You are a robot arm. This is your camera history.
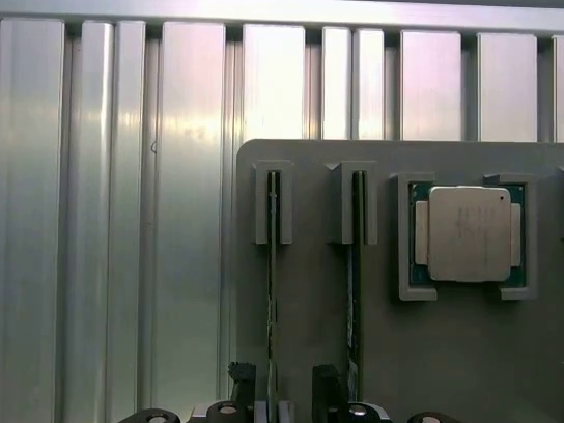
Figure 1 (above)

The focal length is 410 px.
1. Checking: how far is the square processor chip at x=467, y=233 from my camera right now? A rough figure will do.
19 centimeters
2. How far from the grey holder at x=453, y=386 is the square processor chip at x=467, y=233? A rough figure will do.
7 centimeters
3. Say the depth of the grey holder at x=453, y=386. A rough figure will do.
19 centimeters
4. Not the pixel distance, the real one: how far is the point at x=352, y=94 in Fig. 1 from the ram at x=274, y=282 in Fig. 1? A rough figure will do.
10 centimeters
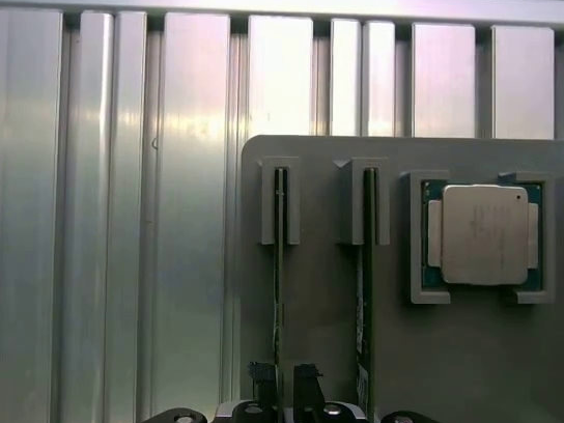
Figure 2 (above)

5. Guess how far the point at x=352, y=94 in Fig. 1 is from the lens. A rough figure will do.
21 centimeters
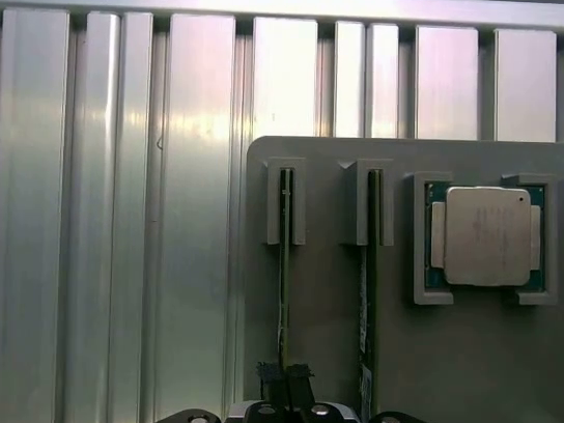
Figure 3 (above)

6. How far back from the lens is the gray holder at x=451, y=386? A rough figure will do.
19 centimeters
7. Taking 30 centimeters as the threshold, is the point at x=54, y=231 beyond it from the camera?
No
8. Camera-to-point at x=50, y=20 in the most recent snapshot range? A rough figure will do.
19 centimeters
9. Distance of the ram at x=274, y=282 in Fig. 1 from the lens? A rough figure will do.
17 centimeters
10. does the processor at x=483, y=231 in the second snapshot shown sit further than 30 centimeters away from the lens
No
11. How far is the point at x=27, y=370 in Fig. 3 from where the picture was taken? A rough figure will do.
18 centimeters
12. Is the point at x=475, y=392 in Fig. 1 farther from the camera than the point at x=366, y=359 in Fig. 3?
Yes
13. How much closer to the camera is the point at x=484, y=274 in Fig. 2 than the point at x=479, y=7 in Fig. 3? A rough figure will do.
3 centimeters
